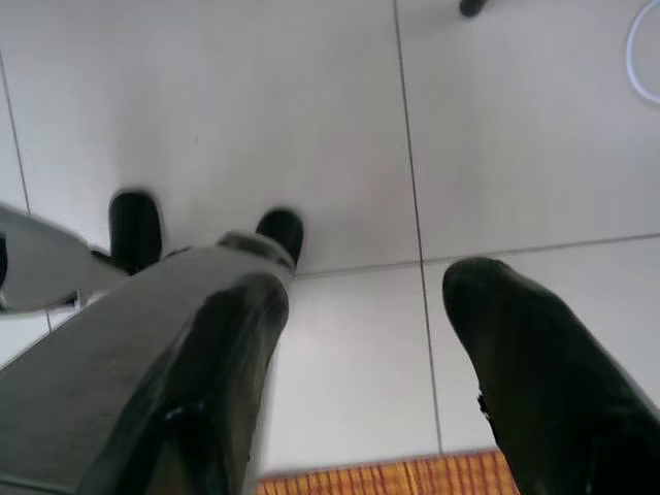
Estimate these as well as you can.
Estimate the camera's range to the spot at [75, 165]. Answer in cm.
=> approximately 61.2 cm
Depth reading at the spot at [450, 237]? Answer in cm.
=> approximately 59.1 cm
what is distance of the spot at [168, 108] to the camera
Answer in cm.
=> approximately 59.2 cm
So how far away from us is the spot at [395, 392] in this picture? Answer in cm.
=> approximately 61.8 cm
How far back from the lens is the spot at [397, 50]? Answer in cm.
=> approximately 56.6 cm
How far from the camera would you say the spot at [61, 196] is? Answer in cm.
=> approximately 61.8 cm
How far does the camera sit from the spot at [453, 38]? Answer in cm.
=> approximately 55.9 cm
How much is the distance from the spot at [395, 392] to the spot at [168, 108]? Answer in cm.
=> approximately 52.8 cm
